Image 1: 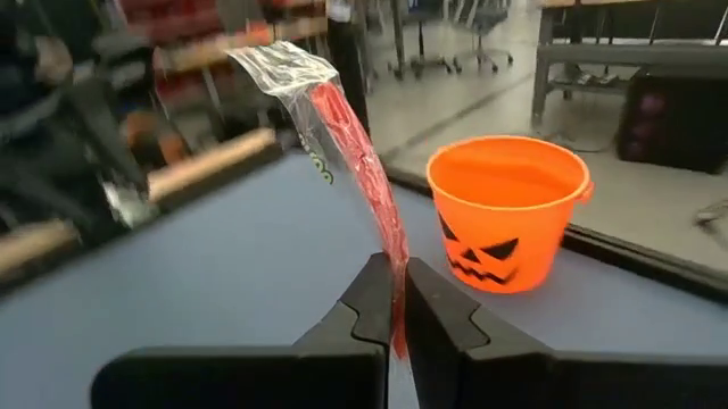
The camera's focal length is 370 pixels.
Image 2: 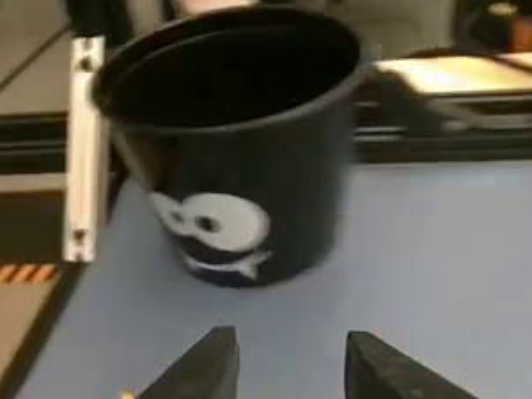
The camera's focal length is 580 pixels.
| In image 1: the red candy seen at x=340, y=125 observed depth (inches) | 4 |
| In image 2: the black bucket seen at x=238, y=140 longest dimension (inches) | 7 |
